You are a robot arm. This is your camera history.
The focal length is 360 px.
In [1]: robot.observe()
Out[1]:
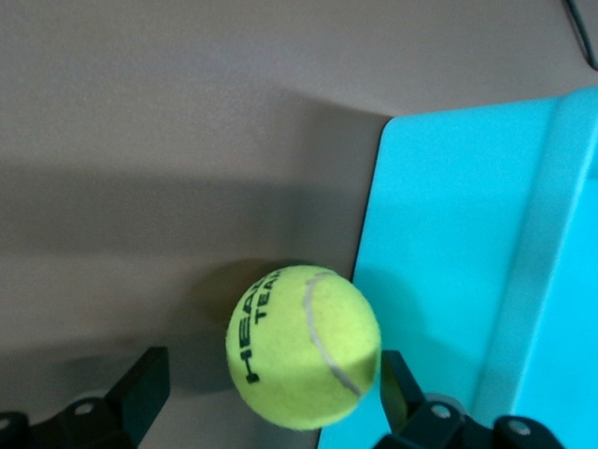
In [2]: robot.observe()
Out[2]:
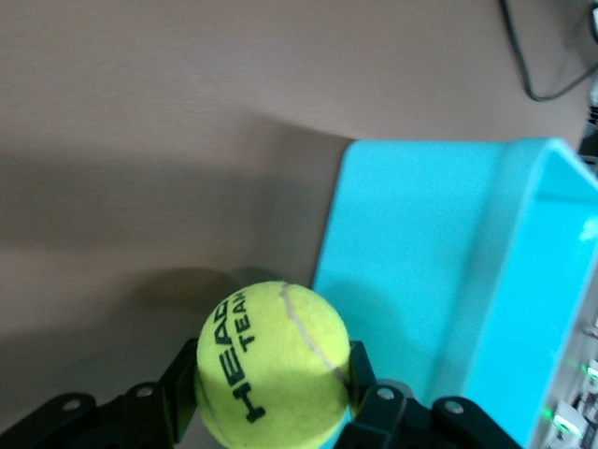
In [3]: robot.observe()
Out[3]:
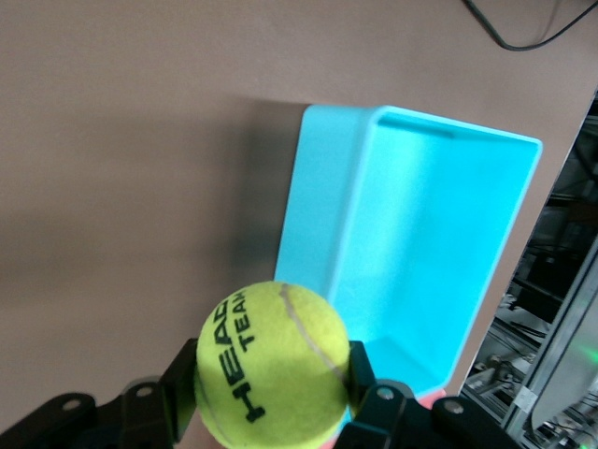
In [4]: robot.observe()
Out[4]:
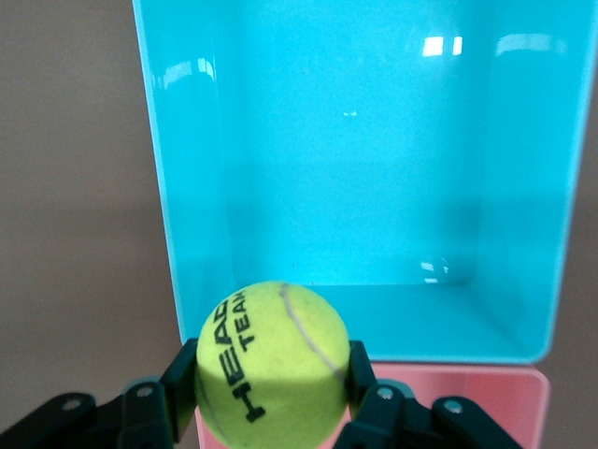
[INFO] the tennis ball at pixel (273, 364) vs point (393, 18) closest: tennis ball at pixel (273, 364)
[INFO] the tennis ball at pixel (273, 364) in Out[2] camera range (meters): 0.12
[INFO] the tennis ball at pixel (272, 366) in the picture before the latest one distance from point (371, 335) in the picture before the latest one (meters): 0.42
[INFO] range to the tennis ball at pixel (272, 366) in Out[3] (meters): 0.12
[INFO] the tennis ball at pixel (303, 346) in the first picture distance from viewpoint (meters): 0.13
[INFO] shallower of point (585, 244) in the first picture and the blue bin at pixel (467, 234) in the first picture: blue bin at pixel (467, 234) in the first picture
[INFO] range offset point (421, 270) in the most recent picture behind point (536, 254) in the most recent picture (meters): 0.10
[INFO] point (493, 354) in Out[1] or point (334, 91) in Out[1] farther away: point (334, 91) in Out[1]
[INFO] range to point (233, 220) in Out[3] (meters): 0.32
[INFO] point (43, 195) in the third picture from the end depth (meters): 0.12
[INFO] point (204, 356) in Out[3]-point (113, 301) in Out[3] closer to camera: point (204, 356) in Out[3]
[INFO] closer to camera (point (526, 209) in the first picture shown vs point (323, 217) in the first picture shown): point (526, 209) in the first picture shown
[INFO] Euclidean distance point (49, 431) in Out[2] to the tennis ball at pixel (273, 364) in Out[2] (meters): 0.06
